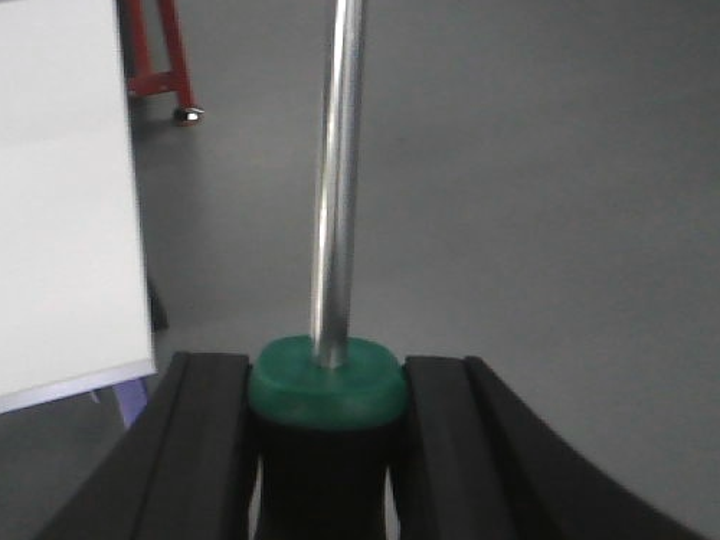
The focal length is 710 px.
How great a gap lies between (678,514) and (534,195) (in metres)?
0.775

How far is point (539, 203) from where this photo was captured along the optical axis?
1.728 meters

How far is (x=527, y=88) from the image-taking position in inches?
80.04

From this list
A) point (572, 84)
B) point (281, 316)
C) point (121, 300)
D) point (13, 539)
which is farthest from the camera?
point (572, 84)

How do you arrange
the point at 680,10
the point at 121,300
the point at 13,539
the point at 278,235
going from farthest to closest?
the point at 680,10, the point at 278,235, the point at 13,539, the point at 121,300

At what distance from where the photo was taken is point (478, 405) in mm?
102

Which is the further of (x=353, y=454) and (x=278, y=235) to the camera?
(x=278, y=235)

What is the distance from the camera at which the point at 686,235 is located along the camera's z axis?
5.407ft

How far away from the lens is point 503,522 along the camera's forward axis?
82 mm

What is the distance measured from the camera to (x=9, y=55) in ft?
2.739

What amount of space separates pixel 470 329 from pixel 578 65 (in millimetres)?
1023

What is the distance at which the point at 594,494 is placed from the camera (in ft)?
0.265

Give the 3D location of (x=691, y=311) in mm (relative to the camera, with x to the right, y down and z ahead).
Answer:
(677, 83, 1510)

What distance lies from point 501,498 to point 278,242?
154.4 centimetres

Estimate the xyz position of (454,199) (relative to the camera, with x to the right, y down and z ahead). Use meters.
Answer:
(0.231, -0.174, 1.748)

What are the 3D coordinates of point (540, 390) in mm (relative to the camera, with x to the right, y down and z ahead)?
(344, 229, 1406)

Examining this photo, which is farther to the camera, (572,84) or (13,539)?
(572,84)

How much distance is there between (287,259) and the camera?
158.3 centimetres

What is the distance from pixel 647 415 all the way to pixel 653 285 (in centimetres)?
31.6

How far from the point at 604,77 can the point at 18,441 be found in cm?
175.1

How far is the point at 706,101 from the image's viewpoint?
1962 millimetres

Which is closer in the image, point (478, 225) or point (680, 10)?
point (478, 225)

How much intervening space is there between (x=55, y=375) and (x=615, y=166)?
1573 millimetres
